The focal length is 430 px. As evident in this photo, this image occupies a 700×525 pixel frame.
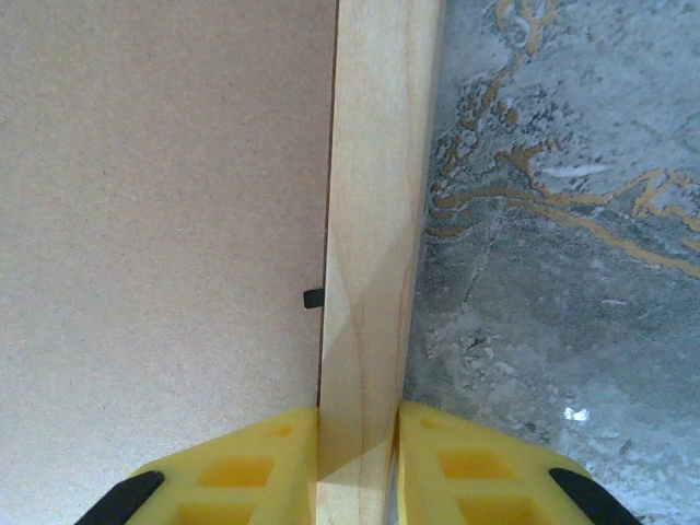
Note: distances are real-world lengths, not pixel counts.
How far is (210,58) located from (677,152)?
0.290 ft

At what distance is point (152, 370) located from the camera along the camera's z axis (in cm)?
11.4

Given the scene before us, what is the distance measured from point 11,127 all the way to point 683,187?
0.143 meters

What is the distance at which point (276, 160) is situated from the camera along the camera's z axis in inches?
3.54

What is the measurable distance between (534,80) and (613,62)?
0.012 meters

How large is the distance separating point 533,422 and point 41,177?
0.129m

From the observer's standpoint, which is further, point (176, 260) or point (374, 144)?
point (176, 260)

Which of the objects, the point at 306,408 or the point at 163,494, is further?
the point at 306,408

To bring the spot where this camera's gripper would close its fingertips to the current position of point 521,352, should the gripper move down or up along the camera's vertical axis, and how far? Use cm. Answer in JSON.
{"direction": "up", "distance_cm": 1.7}

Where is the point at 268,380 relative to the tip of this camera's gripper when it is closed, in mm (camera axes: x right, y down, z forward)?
(-22, -6, 13)

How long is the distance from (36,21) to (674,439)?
16.0cm

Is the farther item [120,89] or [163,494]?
[120,89]

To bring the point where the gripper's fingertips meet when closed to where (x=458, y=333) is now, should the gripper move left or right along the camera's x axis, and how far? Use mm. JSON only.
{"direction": "right", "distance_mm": 22}

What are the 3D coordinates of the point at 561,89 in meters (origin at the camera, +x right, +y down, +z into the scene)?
(0.036, -0.030, 0.073)

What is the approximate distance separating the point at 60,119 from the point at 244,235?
0.052m

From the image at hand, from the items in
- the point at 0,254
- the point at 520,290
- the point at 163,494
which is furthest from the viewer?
the point at 0,254

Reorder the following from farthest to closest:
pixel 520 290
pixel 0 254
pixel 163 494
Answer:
pixel 0 254
pixel 520 290
pixel 163 494

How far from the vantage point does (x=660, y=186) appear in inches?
2.87

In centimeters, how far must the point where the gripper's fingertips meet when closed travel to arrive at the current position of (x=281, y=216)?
4.8

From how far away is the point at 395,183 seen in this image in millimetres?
74

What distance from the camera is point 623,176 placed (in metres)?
0.074

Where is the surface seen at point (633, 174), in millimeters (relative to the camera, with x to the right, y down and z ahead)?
(49, -15, 74)

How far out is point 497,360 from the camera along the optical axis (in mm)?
90

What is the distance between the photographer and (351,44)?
0.069 metres

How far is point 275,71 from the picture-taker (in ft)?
0.278

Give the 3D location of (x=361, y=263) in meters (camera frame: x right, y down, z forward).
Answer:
(0.002, 0.000, 0.078)

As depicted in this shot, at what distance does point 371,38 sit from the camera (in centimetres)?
6.9
